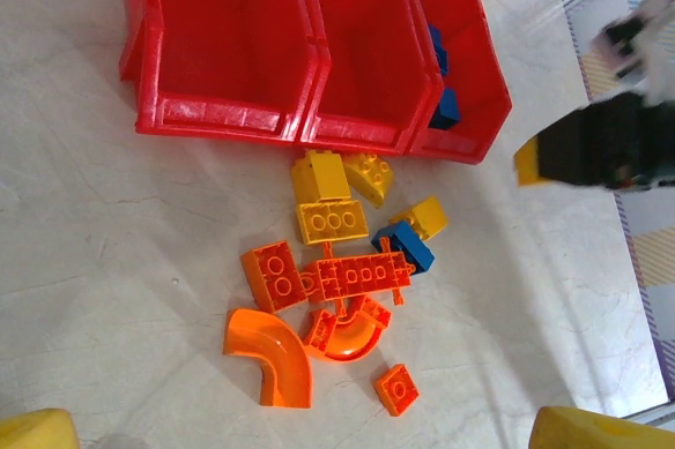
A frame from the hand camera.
Q: To put the curved orange arch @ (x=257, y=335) where the blue brick @ (x=406, y=241) is, should it go right or left in the photo?
A: right
Q: To open up space between the gripper and the yellow brick @ (x=319, y=178), which way should the gripper move sideways?
A: left
Q: On the screen, to get to the yellow brick @ (x=319, y=178), which vertical direction does the curved orange arch need to take?
A: up
Q: relative to the blue brick @ (x=406, y=241), is the curved orange arch down or up in the photo
A: down
Q: Would the fingertips stop short of being level with the yellow brick @ (x=319, y=178) if the gripper moved 50 cm the way it points? Yes or no?
A: no
